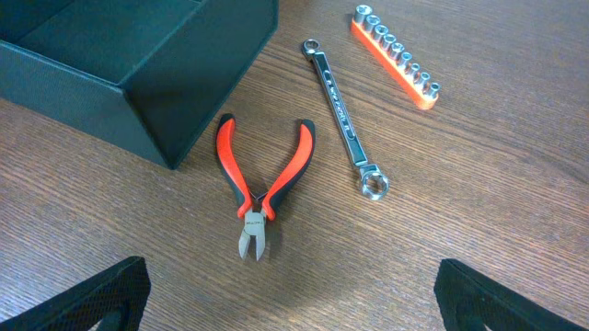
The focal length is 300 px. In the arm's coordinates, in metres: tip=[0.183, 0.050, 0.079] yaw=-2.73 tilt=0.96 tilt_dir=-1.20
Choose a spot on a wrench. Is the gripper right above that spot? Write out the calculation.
Wrench: pixel (371, 175)
Going straight down, the gripper lands at: (281, 303)
Gap right in the picture: about 0.059 m
Gap up in the picture: about 0.081 m
Picture right, in the arm's axes = (cos(yaw), sin(yaw)) = (cos(-2.73), sin(-2.73)) = (-0.916, -0.400)
Picture up, in the arm's axes = (-sin(yaw), cos(yaw)) = (0.400, -0.916)
Move = gap right * picture right + gap up * picture up = 0.059 * (-0.916, -0.400) + 0.081 * (0.400, -0.916) = (-0.022, -0.098) m
Goal = tip + move = (0.183, 0.050) + (-0.022, -0.098) = (0.161, -0.048) m
Length of the move = sqrt((-0.022)^2 + (-0.098)^2) = 0.100 m
Lined up (within 0.02 m)? 0.100 >= 0.02, so no
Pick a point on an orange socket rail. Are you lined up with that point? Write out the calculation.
Orange socket rail: pixel (424, 101)
Going straight down, the gripper lands at: (281, 303)
Gap right in the picture: about 0.114 m
Gap up in the picture: about 0.154 m
Picture right, in the arm's axes = (cos(yaw), sin(yaw)) = (cos(-2.73), sin(-2.73)) = (-0.916, -0.400)
Picture up, in the arm's axes = (-sin(yaw), cos(yaw)) = (0.400, -0.916)
Move = gap right * picture right + gap up * picture up = 0.114 * (-0.916, -0.400) + 0.154 * (0.400, -0.916) = (-0.043, -0.187) m
Goal = tip + move = (0.183, 0.050) + (-0.043, -0.187) = (0.140, -0.137) m
Length of the move = sqrt((-0.043)^2 + (-0.187)^2) = 0.192 m
Lined up (within 0.02 m)? 0.192 >= 0.02, so no
